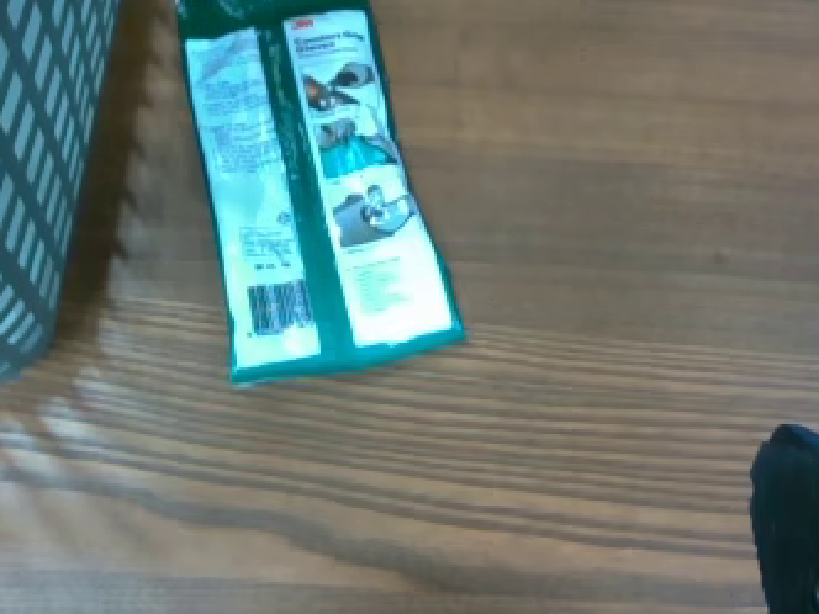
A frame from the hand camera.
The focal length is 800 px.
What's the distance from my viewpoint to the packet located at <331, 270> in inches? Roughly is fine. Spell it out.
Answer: nineteen inches
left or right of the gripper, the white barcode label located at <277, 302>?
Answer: left
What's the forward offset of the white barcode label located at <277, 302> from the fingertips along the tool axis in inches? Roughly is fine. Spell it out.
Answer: thirteen inches
